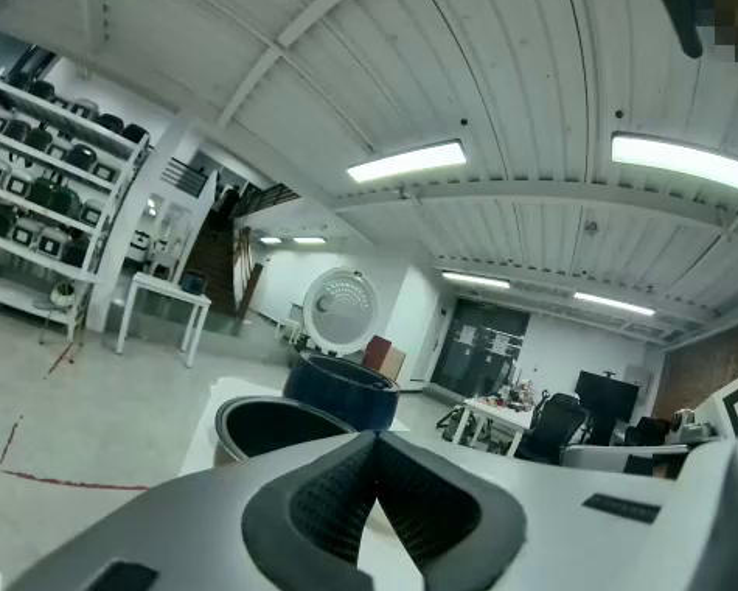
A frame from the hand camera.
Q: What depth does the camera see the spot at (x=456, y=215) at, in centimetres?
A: 304.4 cm, roughly.
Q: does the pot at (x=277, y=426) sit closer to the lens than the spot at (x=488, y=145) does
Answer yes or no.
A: Yes.
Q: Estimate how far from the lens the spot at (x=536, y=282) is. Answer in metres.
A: Roughly 3.342 m from the viewpoint.
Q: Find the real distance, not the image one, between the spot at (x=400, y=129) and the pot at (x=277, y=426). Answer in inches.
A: Approximately 98.5 in.
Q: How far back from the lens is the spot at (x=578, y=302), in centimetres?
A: Maybe 338.3 cm.
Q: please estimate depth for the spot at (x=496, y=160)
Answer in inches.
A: Depth: 75.0 in.
